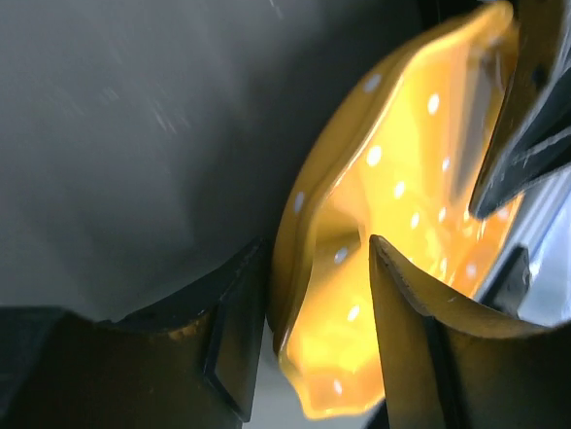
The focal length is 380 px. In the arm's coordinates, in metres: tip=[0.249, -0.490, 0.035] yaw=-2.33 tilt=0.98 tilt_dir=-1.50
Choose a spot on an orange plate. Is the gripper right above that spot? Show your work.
Orange plate: at (391, 166)
Spot straight below the gripper: (318, 245)
Offset right in the picture: about 0.037 m
Offset up in the picture: about 0.028 m
Picture right, in the arm's axes = (cos(yaw), sin(yaw)) = (cos(-2.33), sin(-2.33)) = (-0.688, -0.725)
Picture up, in the arm's axes = (-sin(yaw), cos(yaw)) = (0.725, -0.688)
Move = offset right * picture right + offset up * picture up = 0.037 * (-0.688, -0.725) + 0.028 * (0.725, -0.688) = (-0.005, -0.046) m
Goal = tip + move = (0.249, -0.490) + (-0.005, -0.046) = (0.244, -0.536) m
Length of the move = sqrt((-0.005)^2 + (-0.046)^2) = 0.046 m
Lined up (within 0.02 m)? 0.046 >= 0.02, so no
